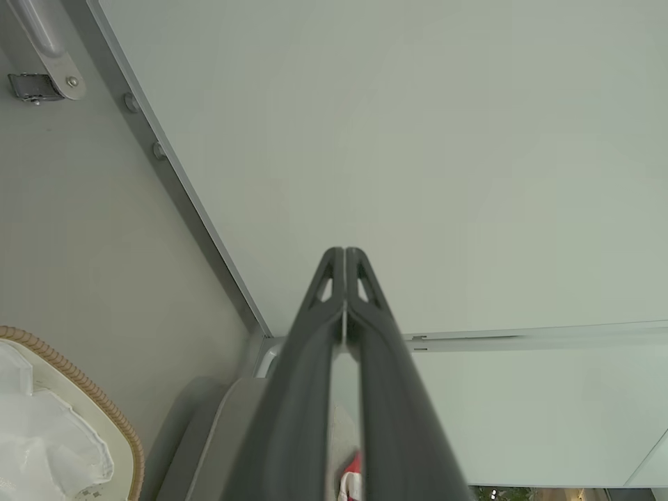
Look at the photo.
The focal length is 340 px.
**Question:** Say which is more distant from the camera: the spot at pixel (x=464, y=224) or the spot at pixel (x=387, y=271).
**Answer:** Farther: the spot at pixel (x=387, y=271)

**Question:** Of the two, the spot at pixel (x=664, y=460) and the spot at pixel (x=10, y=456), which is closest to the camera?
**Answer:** That's the spot at pixel (x=10, y=456).

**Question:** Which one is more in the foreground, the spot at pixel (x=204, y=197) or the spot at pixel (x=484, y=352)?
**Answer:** The spot at pixel (x=204, y=197) is nearer the lens.

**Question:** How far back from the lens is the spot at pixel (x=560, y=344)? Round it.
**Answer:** Roughly 83 cm from the viewpoint.

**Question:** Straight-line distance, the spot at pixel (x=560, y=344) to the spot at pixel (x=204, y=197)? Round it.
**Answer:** Close to 90 cm.

